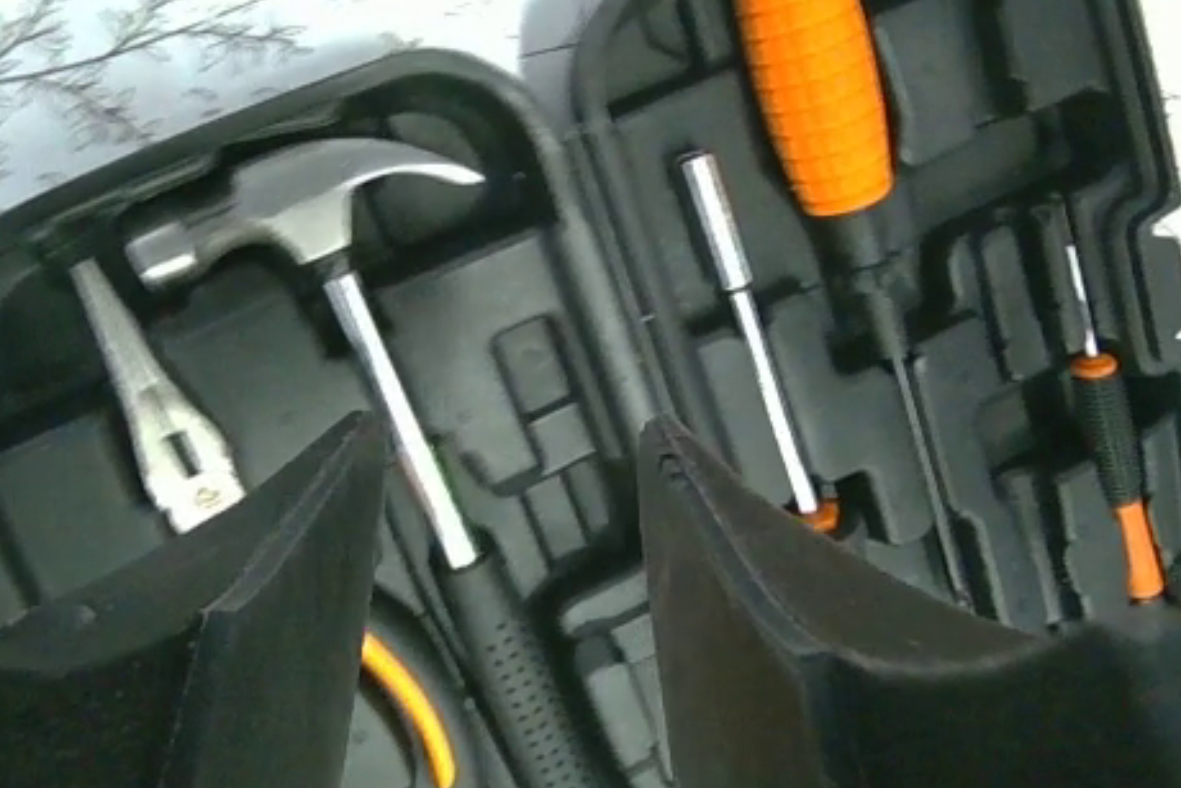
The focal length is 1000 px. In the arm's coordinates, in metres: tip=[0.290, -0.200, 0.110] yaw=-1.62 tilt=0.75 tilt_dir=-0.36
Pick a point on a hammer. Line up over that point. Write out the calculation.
Hammer: pixel (381, 370)
Going straight down, the gripper lands at: (418, 339)
Error right in the image ≈ -0.009 m
Error up in the image ≈ -0.005 m
Image right, in the arm's axes = (cos(yaw), sin(yaw)) = (cos(-1.62), sin(-1.62)) = (-0.049, -0.999)
Image up, in the arm's axes = (-sin(yaw), cos(yaw)) = (0.999, -0.049)
Move = error right × image right + error up × image up = -0.009 × (-0.049, -0.999) + (-0.005) × (0.999, -0.049) = (-0.005, 0.009) m
Target = tip + move = (0.290, -0.200) + (-0.005, 0.009) = (0.285, -0.191) m
Distance to move = √((-0.005)² + 0.009²) = 0.010 m
Already lined up (within 0.02 m)? 0.010 < 0.02, so yes
